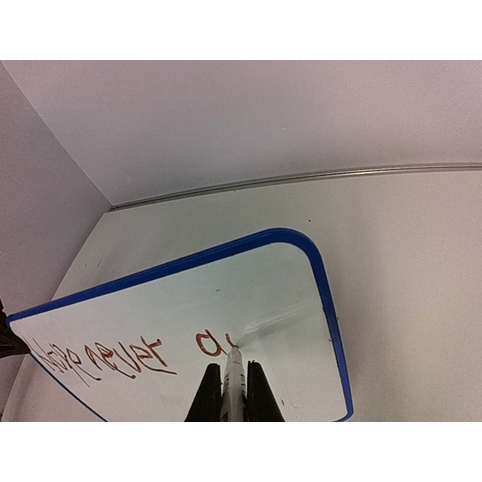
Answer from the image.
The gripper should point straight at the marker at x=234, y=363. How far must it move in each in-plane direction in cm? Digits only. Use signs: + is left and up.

0.3, 0.6

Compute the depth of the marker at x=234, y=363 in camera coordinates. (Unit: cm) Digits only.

9.1

